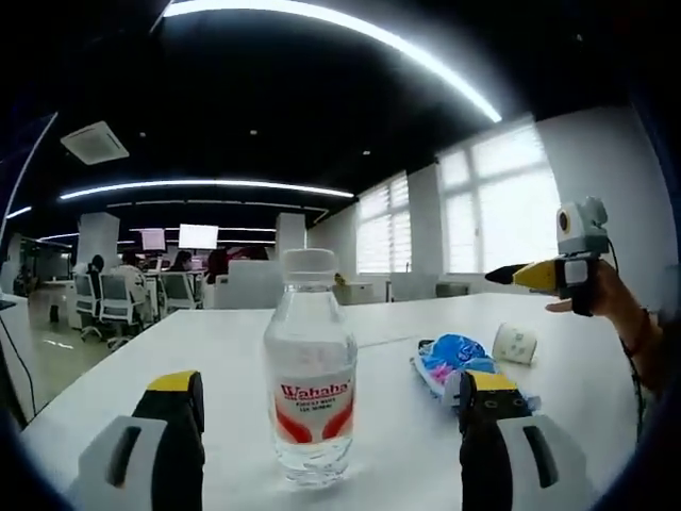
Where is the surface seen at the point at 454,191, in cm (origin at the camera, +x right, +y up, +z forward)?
(166.3, 111.2, 274.7)

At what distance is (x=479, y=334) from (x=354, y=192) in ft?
16.489

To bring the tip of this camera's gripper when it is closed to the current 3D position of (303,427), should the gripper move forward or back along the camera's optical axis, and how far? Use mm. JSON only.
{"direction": "back", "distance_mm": 21}

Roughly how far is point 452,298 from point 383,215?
10.630 feet

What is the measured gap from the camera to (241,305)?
1.351 m

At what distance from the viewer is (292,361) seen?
10.6 centimetres

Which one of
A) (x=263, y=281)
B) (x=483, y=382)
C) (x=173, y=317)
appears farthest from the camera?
(x=263, y=281)

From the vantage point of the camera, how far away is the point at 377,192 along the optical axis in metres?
4.499

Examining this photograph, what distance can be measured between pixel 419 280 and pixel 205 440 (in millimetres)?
2320

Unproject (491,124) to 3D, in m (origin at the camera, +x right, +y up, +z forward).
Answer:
(2.034, 1.927, 1.988)

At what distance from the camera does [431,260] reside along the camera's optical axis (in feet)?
10.298

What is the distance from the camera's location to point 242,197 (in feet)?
16.503

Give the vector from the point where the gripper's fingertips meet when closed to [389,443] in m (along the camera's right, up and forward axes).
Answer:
(0.054, -0.120, 0.045)

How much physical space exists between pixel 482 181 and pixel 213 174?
15.892 feet

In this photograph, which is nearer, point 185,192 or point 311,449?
point 311,449

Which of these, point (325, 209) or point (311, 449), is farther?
point (325, 209)

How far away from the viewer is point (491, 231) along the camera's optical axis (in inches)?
88.49

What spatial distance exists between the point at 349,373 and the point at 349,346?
0.050 ft

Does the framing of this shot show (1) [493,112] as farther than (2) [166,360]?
Yes

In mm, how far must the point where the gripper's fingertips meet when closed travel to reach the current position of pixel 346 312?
858

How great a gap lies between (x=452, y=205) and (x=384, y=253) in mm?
1694

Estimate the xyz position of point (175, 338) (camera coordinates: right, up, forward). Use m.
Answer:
(-0.409, -0.172, 0.444)

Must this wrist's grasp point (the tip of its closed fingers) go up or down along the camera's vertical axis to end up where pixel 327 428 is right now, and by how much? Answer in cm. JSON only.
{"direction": "down", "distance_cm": 4.1}

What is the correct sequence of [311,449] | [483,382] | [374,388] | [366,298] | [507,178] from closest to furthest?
1. [483,382]
2. [311,449]
3. [374,388]
4. [507,178]
5. [366,298]

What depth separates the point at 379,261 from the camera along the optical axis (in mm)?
4344

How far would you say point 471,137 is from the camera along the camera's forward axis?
233.6 centimetres

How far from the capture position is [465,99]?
1.940 metres
